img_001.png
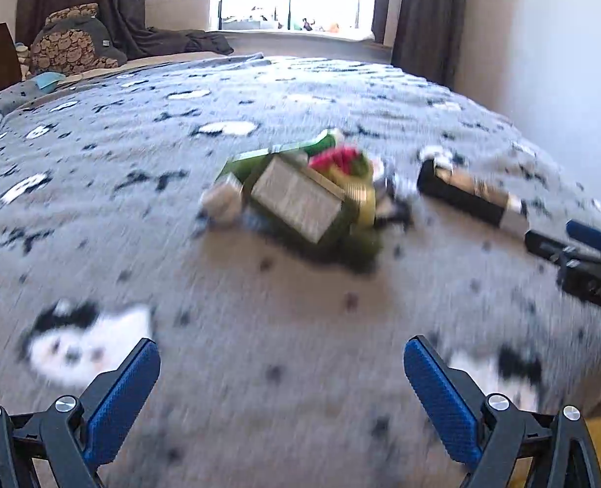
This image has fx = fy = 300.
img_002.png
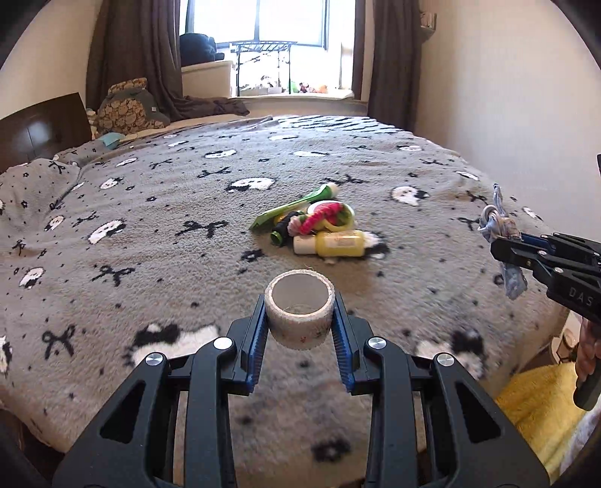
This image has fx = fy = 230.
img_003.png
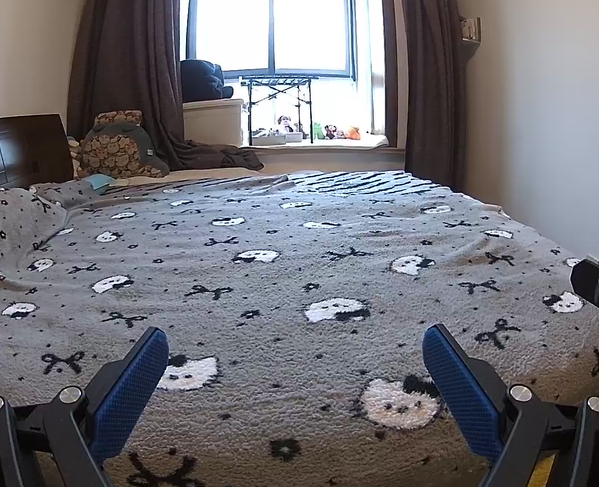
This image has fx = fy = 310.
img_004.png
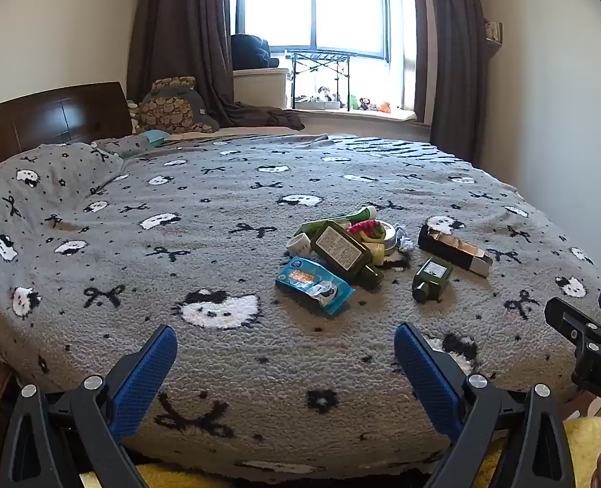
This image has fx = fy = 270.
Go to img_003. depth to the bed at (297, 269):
585 millimeters
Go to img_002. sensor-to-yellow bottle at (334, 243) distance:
259 millimeters
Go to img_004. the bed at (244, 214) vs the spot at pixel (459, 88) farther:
The spot at pixel (459, 88)
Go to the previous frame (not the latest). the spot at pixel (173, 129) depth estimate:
1646 millimeters
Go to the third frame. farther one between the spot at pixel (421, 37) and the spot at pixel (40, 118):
The spot at pixel (421, 37)
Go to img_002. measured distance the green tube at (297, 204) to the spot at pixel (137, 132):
1446 millimeters
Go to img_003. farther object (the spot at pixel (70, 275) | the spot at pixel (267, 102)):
The spot at pixel (267, 102)
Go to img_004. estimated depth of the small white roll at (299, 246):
364 millimeters
